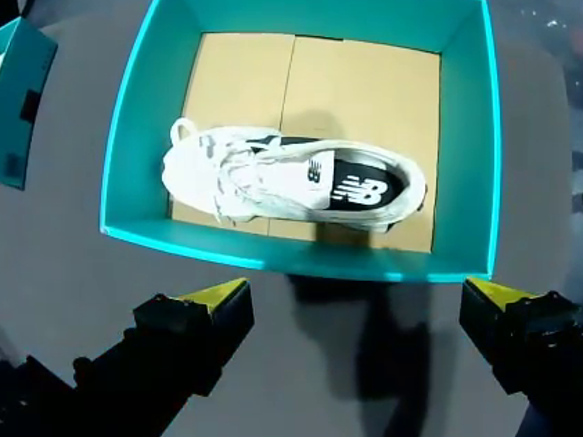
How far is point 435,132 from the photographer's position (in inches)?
13.51

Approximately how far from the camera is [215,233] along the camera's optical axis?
0.333 m

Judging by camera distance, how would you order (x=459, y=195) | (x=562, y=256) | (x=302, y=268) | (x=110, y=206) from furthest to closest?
1. (x=562, y=256)
2. (x=459, y=195)
3. (x=110, y=206)
4. (x=302, y=268)

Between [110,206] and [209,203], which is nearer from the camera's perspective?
[110,206]

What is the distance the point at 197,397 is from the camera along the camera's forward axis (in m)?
0.394

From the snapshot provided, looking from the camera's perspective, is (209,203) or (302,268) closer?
(302,268)

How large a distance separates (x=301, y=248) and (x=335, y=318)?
127 millimetres

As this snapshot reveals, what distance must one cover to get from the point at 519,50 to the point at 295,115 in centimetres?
41.0

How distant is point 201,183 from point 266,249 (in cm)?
9.9

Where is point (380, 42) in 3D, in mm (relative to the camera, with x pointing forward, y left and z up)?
(337, -113, 242)

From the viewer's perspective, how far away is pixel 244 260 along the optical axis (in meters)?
0.233

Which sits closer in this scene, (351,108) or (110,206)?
(110,206)

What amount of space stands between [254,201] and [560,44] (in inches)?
80.34

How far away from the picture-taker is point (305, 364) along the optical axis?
375 mm

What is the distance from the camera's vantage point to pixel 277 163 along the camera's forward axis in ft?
0.879

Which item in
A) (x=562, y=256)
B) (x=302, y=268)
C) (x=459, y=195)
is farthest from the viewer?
(x=562, y=256)

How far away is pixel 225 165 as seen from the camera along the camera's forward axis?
0.941 feet

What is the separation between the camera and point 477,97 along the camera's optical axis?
23.9 cm

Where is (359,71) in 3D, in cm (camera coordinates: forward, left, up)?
(34.8, -8.5, 19.6)

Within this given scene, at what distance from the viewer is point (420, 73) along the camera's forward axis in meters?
0.340

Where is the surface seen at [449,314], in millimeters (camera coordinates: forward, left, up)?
(354, -211, -143)

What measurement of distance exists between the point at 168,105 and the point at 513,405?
0.742 meters

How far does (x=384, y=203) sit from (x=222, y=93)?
0.256m
